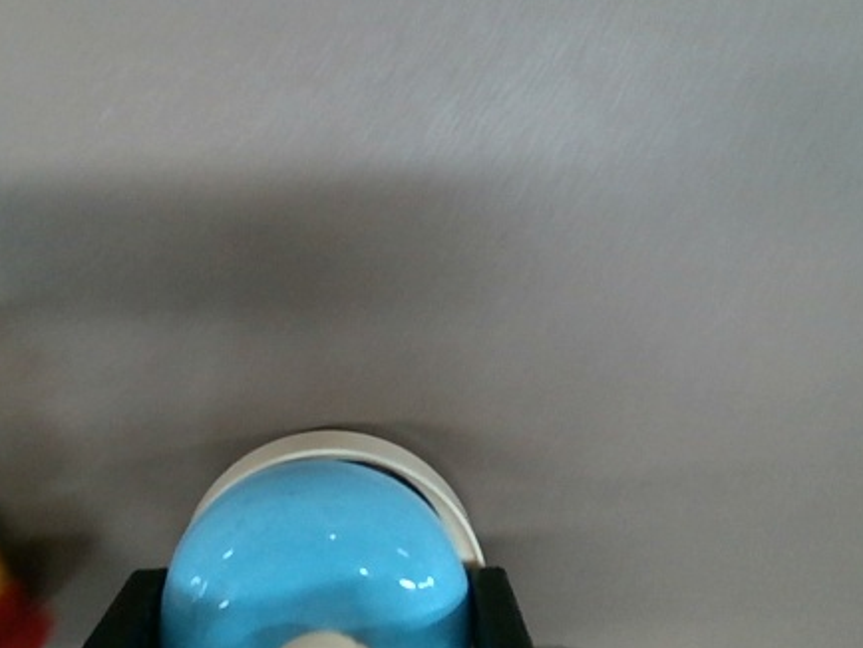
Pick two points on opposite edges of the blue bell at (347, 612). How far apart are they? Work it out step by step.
Real size: about 5.3 cm
Opposite edges: (165, 588), (468, 628)
Apparent size = sqrt((468 - 165)^2 + (628 - 588)^2) = 306 px
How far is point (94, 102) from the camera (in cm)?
15.2
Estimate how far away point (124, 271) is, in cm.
15.8
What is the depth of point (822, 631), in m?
0.171
